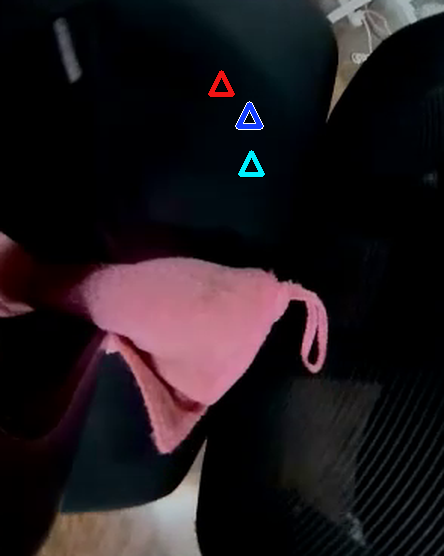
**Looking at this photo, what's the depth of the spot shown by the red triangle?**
12.9 cm

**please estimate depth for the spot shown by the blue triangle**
14.2 cm

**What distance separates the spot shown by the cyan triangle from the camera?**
14.7 cm

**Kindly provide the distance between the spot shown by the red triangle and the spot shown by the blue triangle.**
2.9 cm

